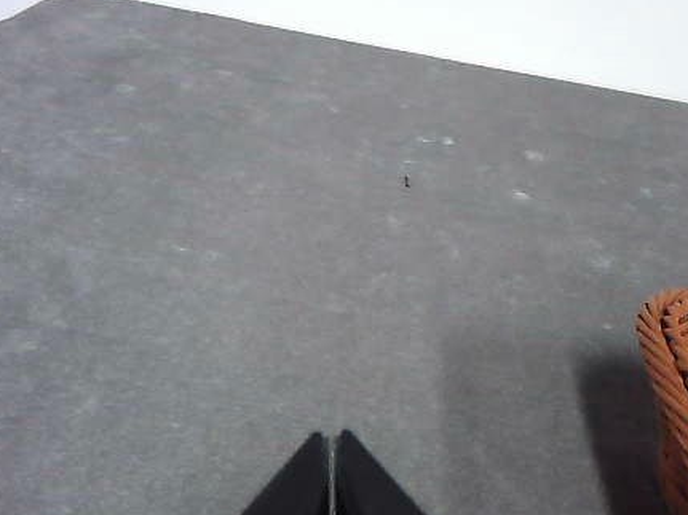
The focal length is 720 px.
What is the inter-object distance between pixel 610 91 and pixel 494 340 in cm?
47.3

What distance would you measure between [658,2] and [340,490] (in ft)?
2.360

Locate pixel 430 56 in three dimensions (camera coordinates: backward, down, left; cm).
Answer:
(-74.5, -20.5, -8.8)

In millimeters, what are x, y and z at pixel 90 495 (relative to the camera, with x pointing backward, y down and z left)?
(-248, 82, 87)

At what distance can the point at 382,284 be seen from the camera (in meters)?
0.385

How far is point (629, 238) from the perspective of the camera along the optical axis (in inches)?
18.74

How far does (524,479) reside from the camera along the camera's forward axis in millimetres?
287

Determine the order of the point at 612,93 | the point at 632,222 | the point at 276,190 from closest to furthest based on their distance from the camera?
the point at 276,190 → the point at 632,222 → the point at 612,93

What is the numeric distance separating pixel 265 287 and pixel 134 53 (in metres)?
0.343

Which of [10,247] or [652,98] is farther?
[652,98]

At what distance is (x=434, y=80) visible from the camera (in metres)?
0.686

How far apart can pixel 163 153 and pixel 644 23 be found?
1.631ft

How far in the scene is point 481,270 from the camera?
16.30 inches

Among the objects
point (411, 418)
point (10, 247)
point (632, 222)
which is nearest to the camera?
point (411, 418)

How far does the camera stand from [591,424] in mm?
319

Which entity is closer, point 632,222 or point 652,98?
point 632,222

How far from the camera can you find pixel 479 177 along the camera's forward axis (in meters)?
0.518

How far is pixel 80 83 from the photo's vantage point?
1.787 ft

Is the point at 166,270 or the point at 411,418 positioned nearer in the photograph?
the point at 411,418

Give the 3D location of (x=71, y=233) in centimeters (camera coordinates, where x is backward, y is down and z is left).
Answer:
(-37.8, -1.2, 14.2)

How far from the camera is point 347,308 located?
1.193ft

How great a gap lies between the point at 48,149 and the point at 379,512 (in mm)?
414

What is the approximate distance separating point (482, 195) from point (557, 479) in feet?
0.801
